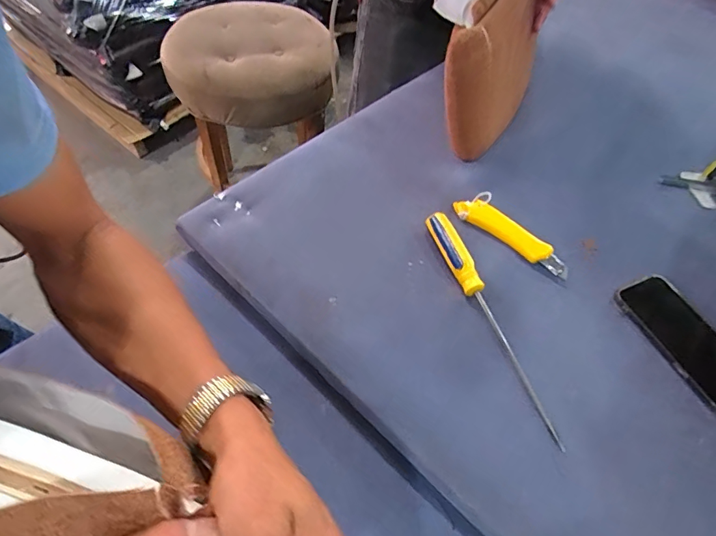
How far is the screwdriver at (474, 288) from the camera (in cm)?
49.0
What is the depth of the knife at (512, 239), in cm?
56.5
